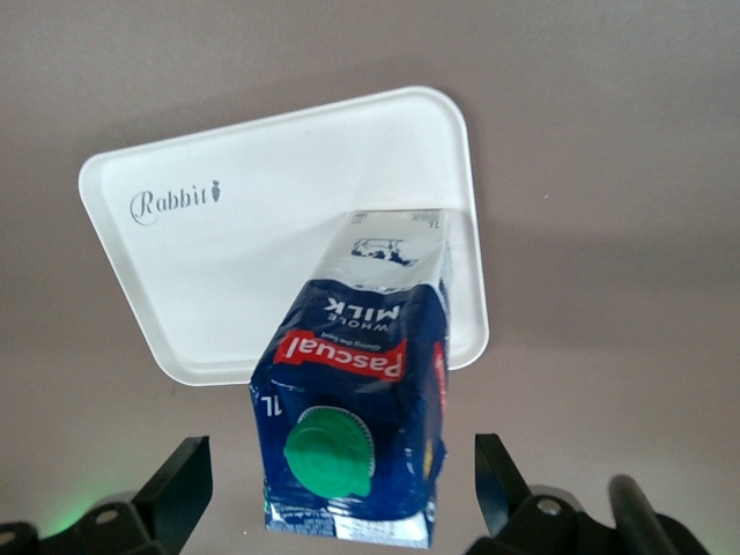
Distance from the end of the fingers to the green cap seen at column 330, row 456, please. 0.015 meters away.
